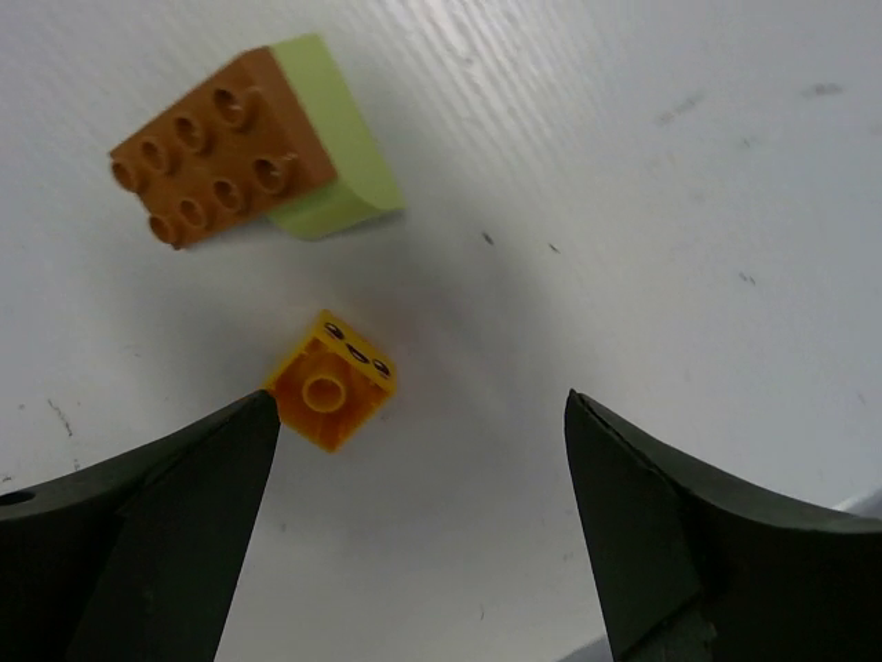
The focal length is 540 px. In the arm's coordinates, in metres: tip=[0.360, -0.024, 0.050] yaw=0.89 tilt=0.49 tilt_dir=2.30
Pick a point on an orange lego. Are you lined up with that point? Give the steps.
Orange lego: at (221, 145)
Going straight down, the gripper lands at: (413, 342)
Error right in the image: about -0.047 m
Error up in the image: about 0.066 m
Image right, in the arm's axes = (cos(yaw), sin(yaw)) = (cos(0.89), sin(0.89)) = (0.629, 0.777)
Image up, in the arm's axes = (-sin(yaw), cos(yaw)) = (-0.777, 0.629)
Move = error right * image right + error up * image up = -0.047 * (0.629, 0.777) + 0.066 * (-0.777, 0.629) = (-0.081, 0.005) m
Goal = tip + move = (0.360, -0.024) + (-0.081, 0.005) = (0.279, -0.019) m
Length of the move = sqrt((-0.081)^2 + 0.005^2) = 0.081 m
Lined up (within 0.02 m)? 0.081 >= 0.02, so no
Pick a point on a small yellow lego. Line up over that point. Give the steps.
Small yellow lego: at (331, 379)
Going straight down, the gripper lands at: (413, 342)
Error right in the image: about -0.026 m
Error up in the image: about -0.002 m
Image right, in the arm's axes = (cos(yaw), sin(yaw)) = (cos(0.89), sin(0.89)) = (0.629, 0.777)
Image up, in the arm's axes = (-sin(yaw), cos(yaw)) = (-0.777, 0.629)
Move = error right * image right + error up * image up = -0.026 * (0.629, 0.777) + (-0.002) * (-0.777, 0.629) = (-0.015, -0.021) m
Goal = tip + move = (0.360, -0.024) + (-0.015, -0.021) = (0.345, -0.045) m
Length of the move = sqrt((-0.015)^2 + (-0.021)^2) = 0.026 m
Lined up to begin with (within 0.02 m)? 0.026 >= 0.02, so no
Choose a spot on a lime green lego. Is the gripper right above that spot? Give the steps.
Lime green lego: at (331, 152)
Going straight down, the gripper lands at: (413, 342)
Error right in the image: about -0.020 m
Error up in the image: about 0.065 m
Image right, in the arm's axes = (cos(yaw), sin(yaw)) = (cos(0.89), sin(0.89)) = (0.629, 0.777)
Image up, in the arm's axes = (-sin(yaw), cos(yaw)) = (-0.777, 0.629)
Move = error right * image right + error up * image up = -0.020 * (0.629, 0.777) + 0.065 * (-0.777, 0.629) = (-0.063, 0.025) m
Goal = tip + move = (0.360, -0.024) + (-0.063, 0.025) = (0.297, 0.001) m
Length of the move = sqrt((-0.063)^2 + 0.025^2) = 0.068 m
Lined up (within 0.02 m)? 0.068 >= 0.02, so no
